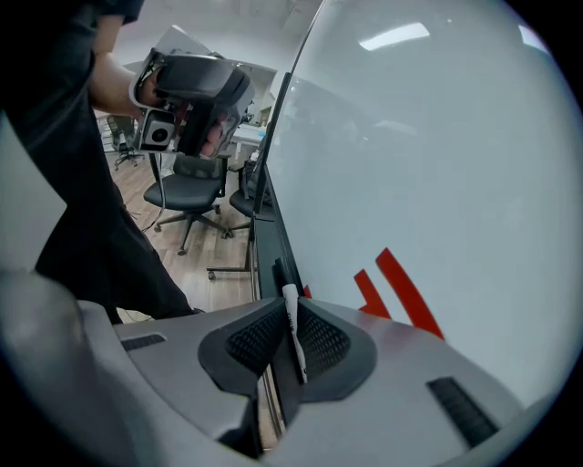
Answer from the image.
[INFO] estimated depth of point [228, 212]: 57 inches
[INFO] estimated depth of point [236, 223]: 55 inches
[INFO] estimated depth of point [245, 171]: 41 inches
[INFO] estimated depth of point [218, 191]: 42 inches
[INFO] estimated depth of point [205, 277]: 39 inches
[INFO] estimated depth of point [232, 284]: 41 inches
